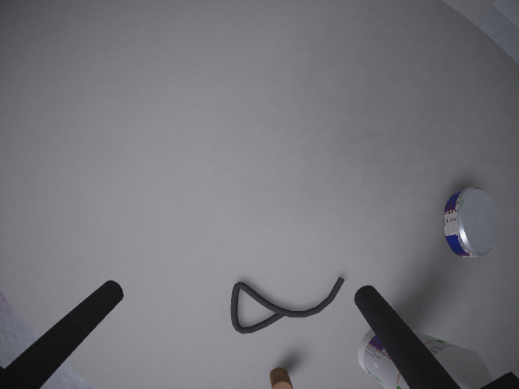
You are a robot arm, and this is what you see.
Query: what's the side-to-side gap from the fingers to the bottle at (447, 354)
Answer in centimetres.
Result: The left/right displacement of the bottle at (447, 354) relative to the tool tip is 14.1 centimetres to the right.
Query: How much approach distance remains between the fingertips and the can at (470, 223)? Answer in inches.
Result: The forward distance from the fingertips along the tool axis to the can at (470, 223) is 5.0 inches.
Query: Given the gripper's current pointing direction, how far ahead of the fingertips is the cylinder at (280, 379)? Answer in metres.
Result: Ignoring sideways offset, the cylinder at (280, 379) is ahead of the fingertips along the tool axis by 0.075 metres.
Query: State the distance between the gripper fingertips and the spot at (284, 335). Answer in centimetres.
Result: The gap from the gripper tips to the spot at (284, 335) is around 16.2 centimetres.
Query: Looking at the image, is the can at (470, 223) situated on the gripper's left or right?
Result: The lateral correction needed for the can at (470, 223) is to the right.
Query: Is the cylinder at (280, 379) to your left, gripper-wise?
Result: no
